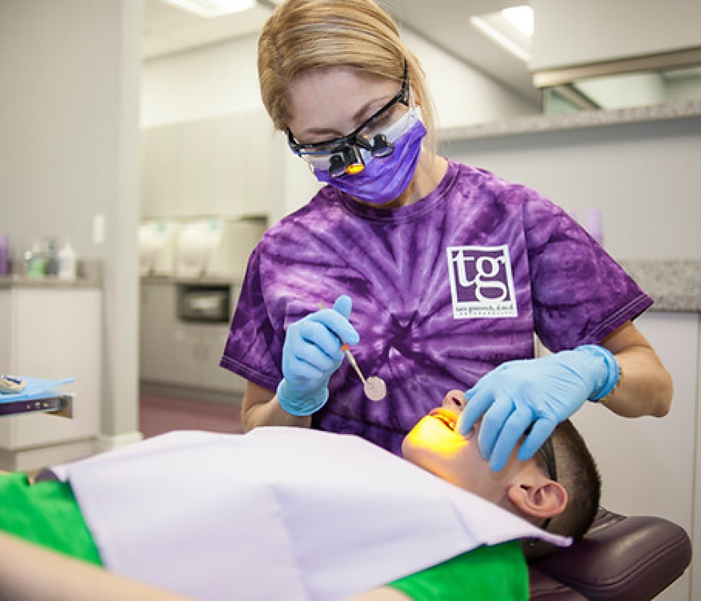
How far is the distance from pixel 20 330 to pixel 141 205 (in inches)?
117

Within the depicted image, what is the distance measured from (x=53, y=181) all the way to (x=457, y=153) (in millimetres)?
2313

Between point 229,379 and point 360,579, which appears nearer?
point 360,579

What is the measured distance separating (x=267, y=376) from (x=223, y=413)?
11.5ft

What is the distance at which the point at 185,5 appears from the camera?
4.98 m

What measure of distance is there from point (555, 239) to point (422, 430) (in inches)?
15.7

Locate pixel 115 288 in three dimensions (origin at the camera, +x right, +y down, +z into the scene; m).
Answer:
(-1.22, -0.06, 3.44)

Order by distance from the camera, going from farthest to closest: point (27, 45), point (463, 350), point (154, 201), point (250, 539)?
point (154, 201), point (27, 45), point (463, 350), point (250, 539)

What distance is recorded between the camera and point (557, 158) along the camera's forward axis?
2486mm

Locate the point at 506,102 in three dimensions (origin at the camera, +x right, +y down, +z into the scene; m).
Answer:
(1.31, -1.65, 5.49)

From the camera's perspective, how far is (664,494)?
1561mm

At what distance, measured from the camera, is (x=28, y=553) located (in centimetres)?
54

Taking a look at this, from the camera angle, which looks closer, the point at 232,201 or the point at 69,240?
the point at 69,240

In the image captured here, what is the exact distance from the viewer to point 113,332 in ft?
11.3

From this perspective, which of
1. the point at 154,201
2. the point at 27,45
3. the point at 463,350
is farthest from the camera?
the point at 154,201

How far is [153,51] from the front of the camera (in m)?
6.00

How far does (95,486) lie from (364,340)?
1.65 ft

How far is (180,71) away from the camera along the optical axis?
599 cm

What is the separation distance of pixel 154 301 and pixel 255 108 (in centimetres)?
173

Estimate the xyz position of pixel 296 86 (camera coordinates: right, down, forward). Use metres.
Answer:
(-0.09, -0.34, 1.05)

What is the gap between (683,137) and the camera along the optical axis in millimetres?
2277

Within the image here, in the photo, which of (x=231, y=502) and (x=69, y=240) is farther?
(x=69, y=240)

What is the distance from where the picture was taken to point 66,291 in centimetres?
332
